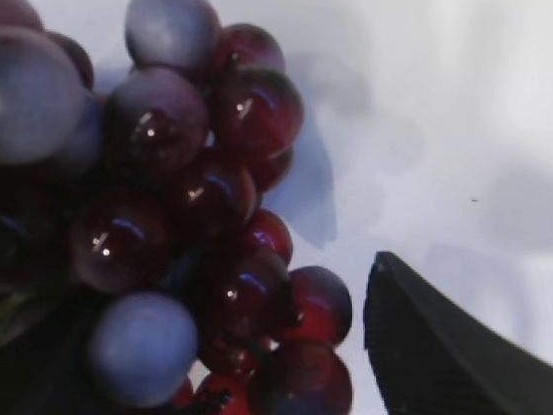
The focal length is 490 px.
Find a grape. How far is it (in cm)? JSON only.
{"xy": [143, 345], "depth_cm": 7.6}
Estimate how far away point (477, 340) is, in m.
0.080
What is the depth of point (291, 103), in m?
0.102
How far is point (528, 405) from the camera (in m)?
0.061
